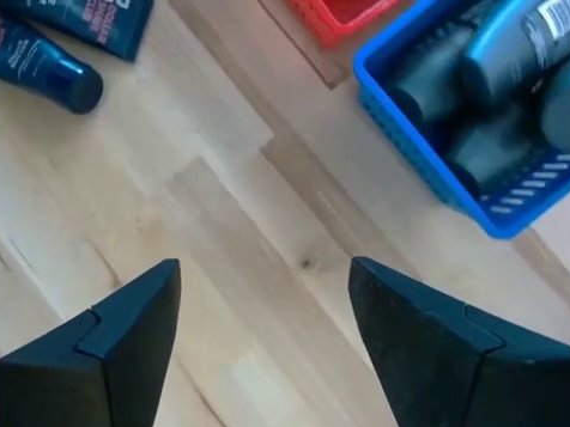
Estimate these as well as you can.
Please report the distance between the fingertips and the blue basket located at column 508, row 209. About 152 mm.
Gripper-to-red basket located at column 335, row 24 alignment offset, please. Right 36 mm, up 76 mm.
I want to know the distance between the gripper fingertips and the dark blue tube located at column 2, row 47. About 231 mm.
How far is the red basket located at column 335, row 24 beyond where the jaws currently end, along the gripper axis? About 107 mm.
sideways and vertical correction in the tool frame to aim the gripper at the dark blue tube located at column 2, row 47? Left 153 mm, up 70 mm.
